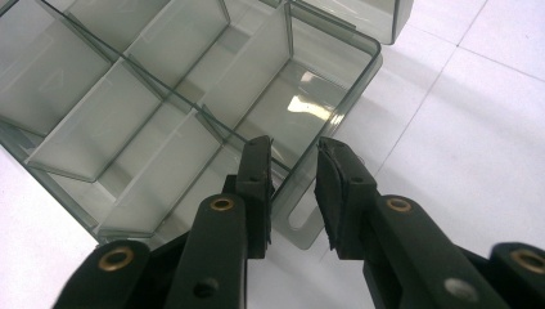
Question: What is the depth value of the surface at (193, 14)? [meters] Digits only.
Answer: 0.148

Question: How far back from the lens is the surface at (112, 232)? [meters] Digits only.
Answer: 0.113

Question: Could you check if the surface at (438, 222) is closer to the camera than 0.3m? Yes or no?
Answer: yes

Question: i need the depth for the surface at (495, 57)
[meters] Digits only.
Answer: 0.148

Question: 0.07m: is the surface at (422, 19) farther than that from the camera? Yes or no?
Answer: yes

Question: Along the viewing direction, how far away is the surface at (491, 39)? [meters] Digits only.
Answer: 0.151

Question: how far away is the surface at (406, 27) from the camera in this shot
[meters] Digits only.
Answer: 0.160

